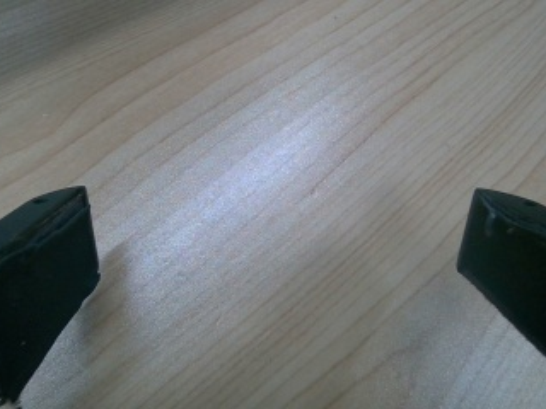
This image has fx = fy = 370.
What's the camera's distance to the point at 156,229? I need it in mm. 112
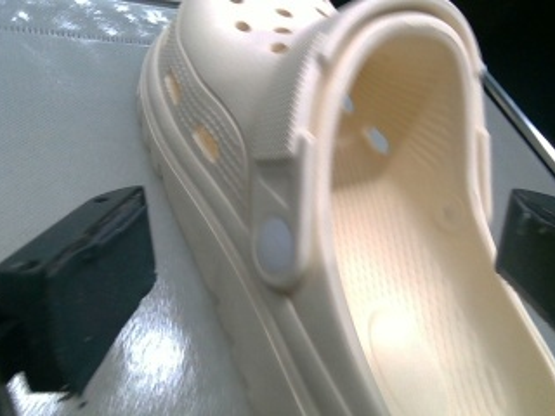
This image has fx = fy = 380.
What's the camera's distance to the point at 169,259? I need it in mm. 151
